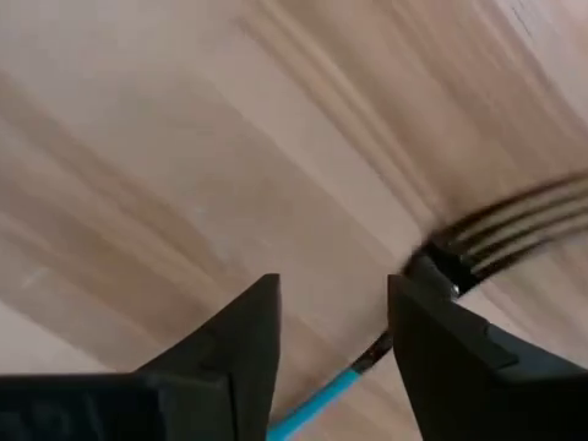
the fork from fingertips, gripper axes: 8 cm to the right / 1 cm up / 4 cm forward
